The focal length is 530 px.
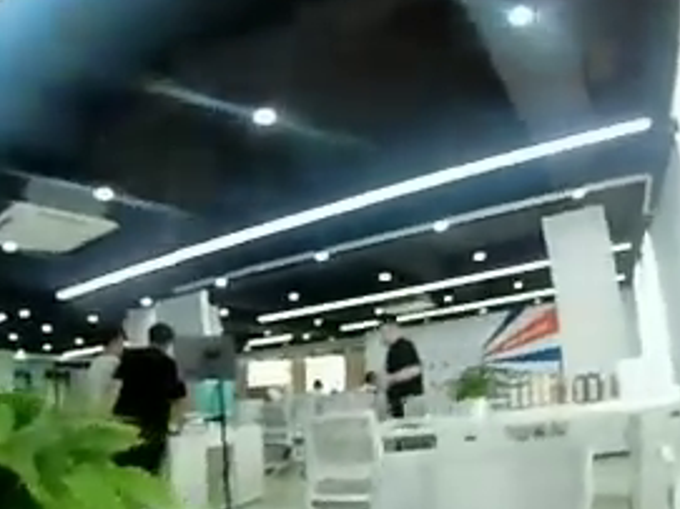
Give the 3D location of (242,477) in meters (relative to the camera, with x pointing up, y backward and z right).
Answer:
(-1.759, -3.887, -0.714)

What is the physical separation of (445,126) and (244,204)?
5.563 feet

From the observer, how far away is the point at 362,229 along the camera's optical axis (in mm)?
4922

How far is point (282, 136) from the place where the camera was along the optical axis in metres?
3.52

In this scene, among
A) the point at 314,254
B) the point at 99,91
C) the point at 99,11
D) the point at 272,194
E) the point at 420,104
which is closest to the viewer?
the point at 99,11

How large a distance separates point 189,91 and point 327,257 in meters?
2.51

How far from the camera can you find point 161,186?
12.389 feet

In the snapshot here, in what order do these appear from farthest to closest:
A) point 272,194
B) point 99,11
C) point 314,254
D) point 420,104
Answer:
point 314,254
point 272,194
point 420,104
point 99,11

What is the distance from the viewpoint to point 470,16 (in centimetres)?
277.9

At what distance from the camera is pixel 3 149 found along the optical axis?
297.0 centimetres

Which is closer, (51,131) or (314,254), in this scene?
(51,131)

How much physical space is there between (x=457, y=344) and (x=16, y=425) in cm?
504.6

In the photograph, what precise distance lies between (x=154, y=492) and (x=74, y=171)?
11.270ft

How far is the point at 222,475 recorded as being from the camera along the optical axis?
12.306 ft

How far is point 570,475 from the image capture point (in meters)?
0.85

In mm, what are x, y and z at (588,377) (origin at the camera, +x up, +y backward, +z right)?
(-731, -3135, 1655)

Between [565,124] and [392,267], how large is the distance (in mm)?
2327

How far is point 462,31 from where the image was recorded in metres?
2.90

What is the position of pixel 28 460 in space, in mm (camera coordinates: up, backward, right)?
(-186, -391, -272)

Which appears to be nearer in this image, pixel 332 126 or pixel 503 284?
pixel 332 126

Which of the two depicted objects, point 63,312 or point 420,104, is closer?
point 420,104

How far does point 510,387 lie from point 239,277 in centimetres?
277.6

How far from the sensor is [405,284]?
5273 mm
